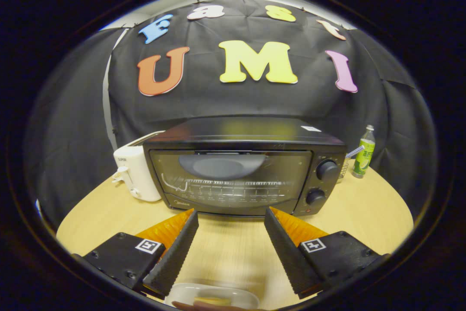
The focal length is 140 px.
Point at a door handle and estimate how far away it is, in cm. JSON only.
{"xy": [222, 165], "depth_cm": 17.5}
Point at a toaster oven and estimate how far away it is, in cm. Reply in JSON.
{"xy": [246, 166], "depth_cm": 17.1}
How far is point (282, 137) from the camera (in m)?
0.187
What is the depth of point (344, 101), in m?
0.469
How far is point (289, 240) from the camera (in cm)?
8.1
